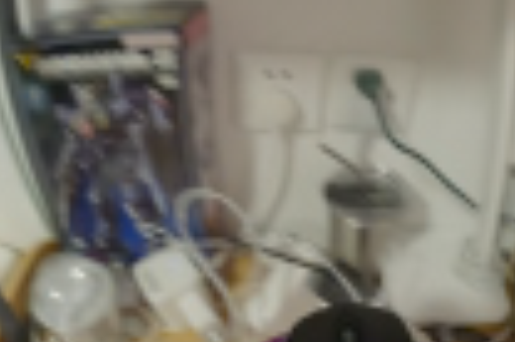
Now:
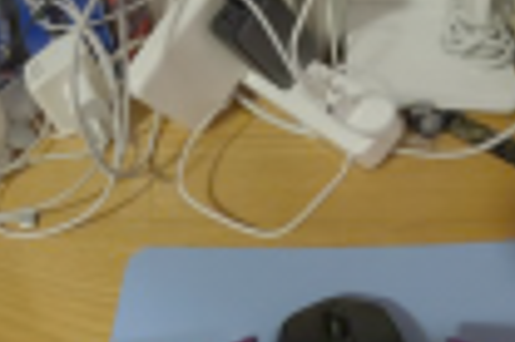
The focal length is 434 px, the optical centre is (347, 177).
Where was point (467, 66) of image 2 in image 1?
[472, 292]
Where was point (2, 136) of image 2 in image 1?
[119, 326]
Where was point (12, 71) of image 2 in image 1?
[105, 258]
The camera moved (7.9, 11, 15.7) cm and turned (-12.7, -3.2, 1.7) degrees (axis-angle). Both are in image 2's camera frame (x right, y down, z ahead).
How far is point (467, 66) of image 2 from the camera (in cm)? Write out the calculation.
Match in image 1: (472, 292)
Lens distortion: too large to triangulate
Depth ≈ 34.1 cm
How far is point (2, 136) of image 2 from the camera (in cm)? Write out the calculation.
Match in image 1: (119, 326)
Lens distortion: too large to triangulate
Depth ≈ 28.2 cm
